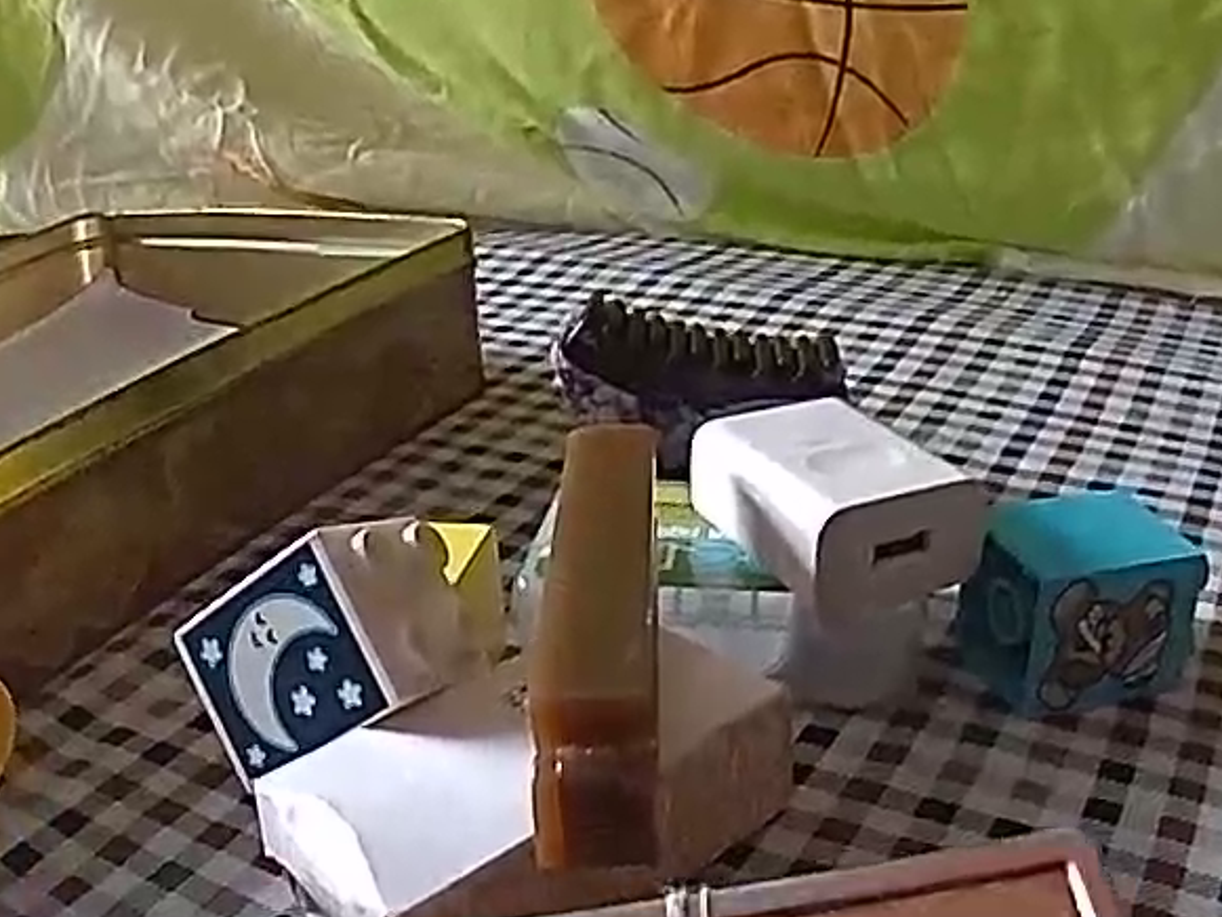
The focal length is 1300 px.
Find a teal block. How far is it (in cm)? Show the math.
Pixel: (1075, 604)
Edges: (1082, 493), (1082, 707)
Size in pixels = 707 - 493 = 214 px
Real size ≈ 4.2 cm
Depth = focal length · real size / size in pixels = 1300 · 4.2 / 214 = 25.5 cm
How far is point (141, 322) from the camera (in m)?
0.438
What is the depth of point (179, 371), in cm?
27.6
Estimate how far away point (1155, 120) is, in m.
0.427
